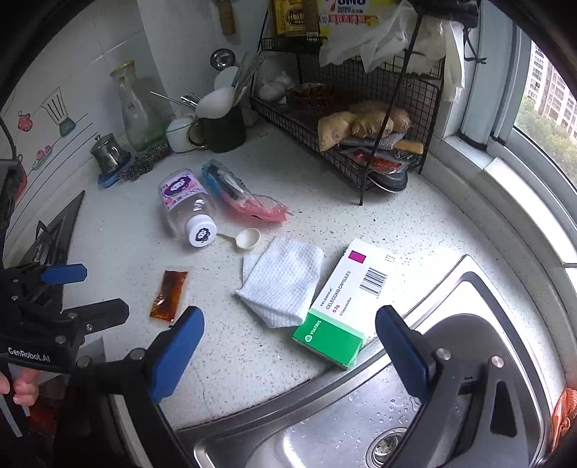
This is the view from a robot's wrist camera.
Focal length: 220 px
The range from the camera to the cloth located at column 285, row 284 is 23 cm.
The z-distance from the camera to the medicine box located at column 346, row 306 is 19 cm.
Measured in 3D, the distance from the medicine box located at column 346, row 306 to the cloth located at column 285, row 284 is 7 cm.
